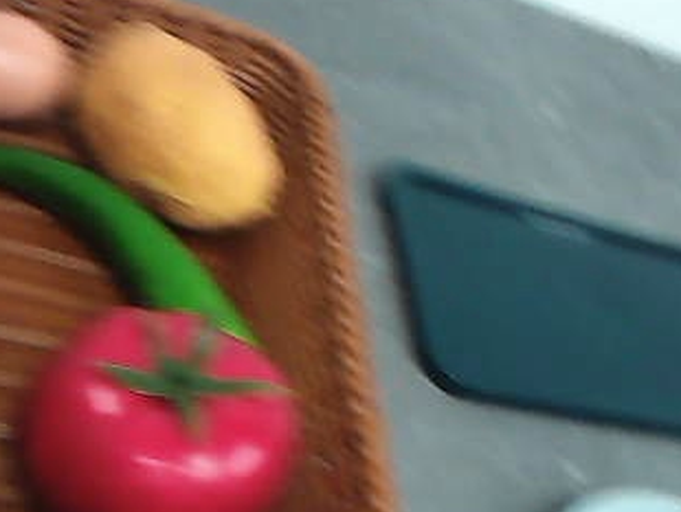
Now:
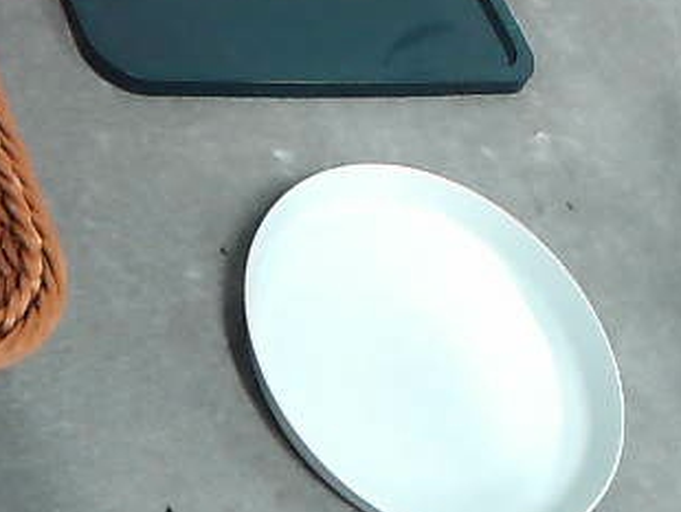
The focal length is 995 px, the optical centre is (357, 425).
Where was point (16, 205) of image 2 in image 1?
[373, 472]
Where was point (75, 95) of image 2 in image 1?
[403, 388]
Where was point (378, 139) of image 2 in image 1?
[665, 476]
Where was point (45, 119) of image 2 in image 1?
hidden
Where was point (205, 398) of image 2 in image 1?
out of view
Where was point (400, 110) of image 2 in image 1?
out of view
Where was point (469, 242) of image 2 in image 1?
out of view
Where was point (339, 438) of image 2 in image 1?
out of view
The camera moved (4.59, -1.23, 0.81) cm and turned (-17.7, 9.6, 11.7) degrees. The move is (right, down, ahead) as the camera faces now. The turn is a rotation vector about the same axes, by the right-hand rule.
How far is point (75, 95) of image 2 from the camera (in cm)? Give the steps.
In image 1: (403, 388)
Lens distortion: small
With the camera's turn undone = (403, 388) rotated by (17.7, -9.6, -11.7) degrees = (191, 75)
Disparity in x = 191 - 75 = 116 px
Pixels from centre = 191 - 357 = -166 px
Depth = (focal length · move right - pixels from centre · move ahead) / disparity = (995 · 4.59 - (-166) · 0.81) / 116 = (4567.05 - (-134.46)) / 116 = 4701.51 / 116 = 40.5 cm
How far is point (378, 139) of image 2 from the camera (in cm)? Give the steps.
In image 1: (665, 476)
Lens distortion: small
With the camera's turn undone = (665, 476) rotated by (17.7, -9.6, -11.7) degrees = (471, 120)
Disparity in x = 471 - 378 = 93 px
Pixels from centre = 471 - 357 = 114 px
Depth = (focal length · move right - pixels from centre · move ahead) / disparity = (995 · 4.59 - 114 · 0.81) / 93 = (4567.05 - 92.34) / 93 = 4474.71 / 93 = 48.1 cm
